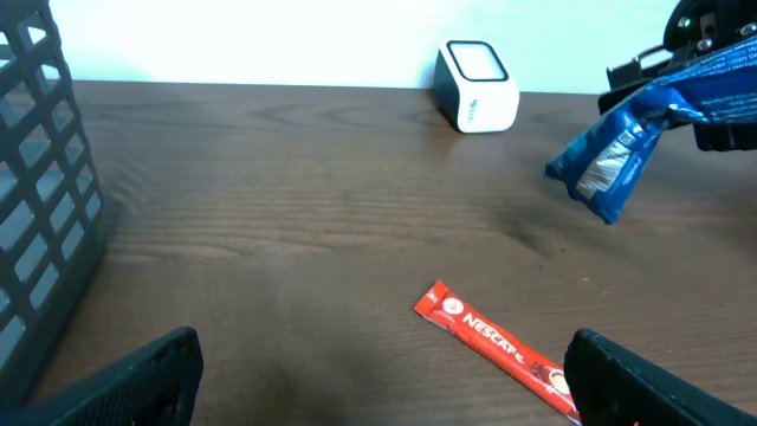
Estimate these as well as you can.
How much reach is still needed along the approach axis to get level with the white barcode scanner? In cm, please. Leave out the unit. 42.9
In the direction the gripper is pointing, how far off is the long red snack wrapper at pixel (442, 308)? In cm, please. Leave out the unit. 15.2
If you want to line up with the long red snack wrapper, is it a left or a right move? right
What is the lateral distance, with direction, from the gripper tips to the white barcode scanner? In cm, please. Leave out the unit. Positive means right. 12.0
